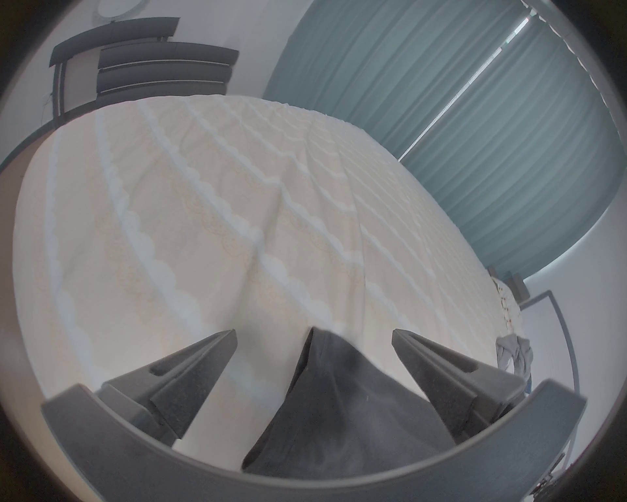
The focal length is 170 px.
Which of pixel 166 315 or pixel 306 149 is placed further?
pixel 306 149

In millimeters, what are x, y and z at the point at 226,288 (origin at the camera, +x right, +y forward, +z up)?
(-60, 108, -25)

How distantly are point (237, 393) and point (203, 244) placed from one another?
0.105m

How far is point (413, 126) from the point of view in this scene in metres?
1.013

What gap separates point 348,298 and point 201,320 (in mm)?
124

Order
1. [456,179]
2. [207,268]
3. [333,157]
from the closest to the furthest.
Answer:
[207,268] → [333,157] → [456,179]

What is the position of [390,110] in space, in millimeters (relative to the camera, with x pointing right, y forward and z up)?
(620, 1037, 1121)

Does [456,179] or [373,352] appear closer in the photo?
[373,352]

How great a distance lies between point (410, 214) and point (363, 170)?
6.69 inches

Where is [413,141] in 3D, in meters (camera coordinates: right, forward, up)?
(0.797, 1.076, 0.870)

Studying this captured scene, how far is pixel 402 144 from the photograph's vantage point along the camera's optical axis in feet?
3.717

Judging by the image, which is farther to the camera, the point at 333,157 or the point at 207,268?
the point at 333,157

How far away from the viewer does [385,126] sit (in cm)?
112.9

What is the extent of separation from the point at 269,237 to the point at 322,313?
8.1cm

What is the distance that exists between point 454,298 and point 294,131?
0.512 metres

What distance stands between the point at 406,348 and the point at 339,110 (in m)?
1.757

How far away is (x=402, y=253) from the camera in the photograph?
0.266 meters

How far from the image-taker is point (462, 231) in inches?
46.45

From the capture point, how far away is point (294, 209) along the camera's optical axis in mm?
185

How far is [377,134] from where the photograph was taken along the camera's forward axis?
1.192m

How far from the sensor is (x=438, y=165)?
105.8 centimetres

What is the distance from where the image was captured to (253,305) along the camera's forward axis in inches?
4.47

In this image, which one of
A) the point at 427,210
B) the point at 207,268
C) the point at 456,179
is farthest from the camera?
the point at 456,179
